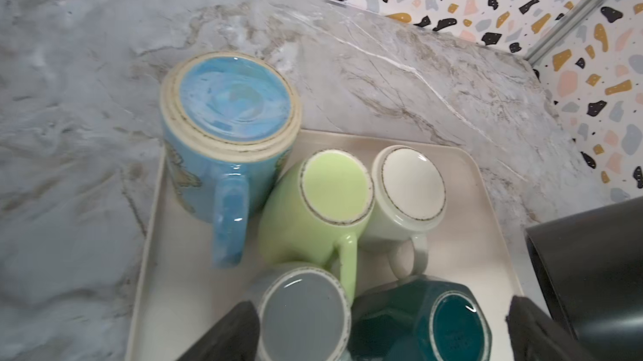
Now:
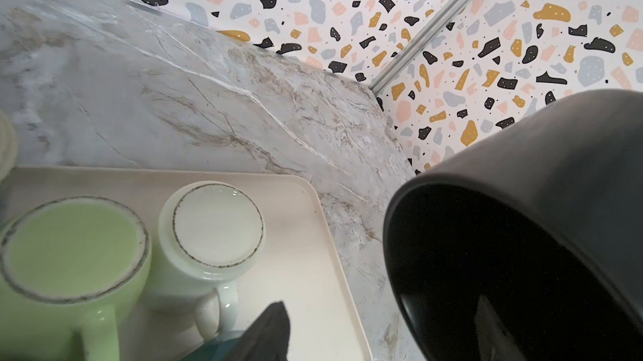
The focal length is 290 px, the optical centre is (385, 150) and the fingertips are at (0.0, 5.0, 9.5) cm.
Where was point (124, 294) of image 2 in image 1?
[361, 226]
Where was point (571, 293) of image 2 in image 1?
out of view
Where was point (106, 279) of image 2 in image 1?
[353, 212]
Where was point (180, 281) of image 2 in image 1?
[386, 226]
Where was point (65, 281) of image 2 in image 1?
[332, 208]
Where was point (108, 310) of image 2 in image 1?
[353, 236]
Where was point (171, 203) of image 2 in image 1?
[379, 160]
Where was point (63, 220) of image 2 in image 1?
[327, 164]
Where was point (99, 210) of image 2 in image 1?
[345, 159]
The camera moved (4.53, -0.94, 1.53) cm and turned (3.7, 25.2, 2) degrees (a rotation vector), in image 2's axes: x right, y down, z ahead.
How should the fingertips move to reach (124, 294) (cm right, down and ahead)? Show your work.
Same point in image 1: (361, 226)
Lens distortion: small
Corrected for the turn = (361, 226) rotated by (-3.7, -25.2, -2) degrees = (220, 263)
Disparity in x = 220 - 124 = 96 px
Pixels from centre = 220 - 385 = -165 px
Depth = (focal length * move right - pixels from centre * move ahead) / disparity = (290 * 4.53 - (-165) * 1.53) / 96 = (1313.7 - (-252.45)) / 96 = 1566.15 / 96 = 16.3 cm
Right of the camera ~ -14.8 cm
Down from the camera ~ 7.5 cm
From the fingertips = (right, down, depth) - fingertips = (-14.8, 7.5, 16.3) - (0.0, 5.0, 9.5) = (-14.8, 2.5, 6.8) cm
Would the fingertips close on that exact spot? no
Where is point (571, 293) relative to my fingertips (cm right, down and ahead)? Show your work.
Same point in image 1: out of view, so can't triangulate
Depth by eye ~ 12.0 cm
Right of the camera ~ 7.8 cm
Down from the camera ~ 5.5 cm
From the fingertips = (right, down, depth) - fingertips = (7.8, 5.5, 12.0) - (0.0, 5.0, 9.5) = (7.8, 0.5, 2.5) cm
Would the fingertips close on that exact spot? no
